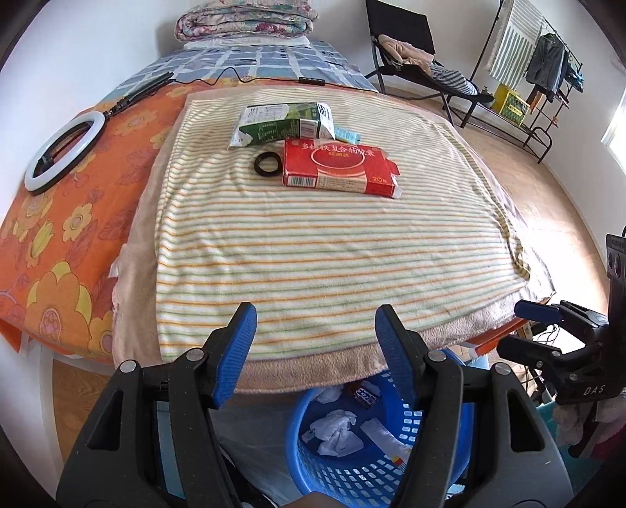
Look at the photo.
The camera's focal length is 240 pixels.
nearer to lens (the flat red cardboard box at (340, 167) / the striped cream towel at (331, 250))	the striped cream towel
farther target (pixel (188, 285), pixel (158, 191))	pixel (158, 191)
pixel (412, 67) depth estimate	0.781 m
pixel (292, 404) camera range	0.220 m
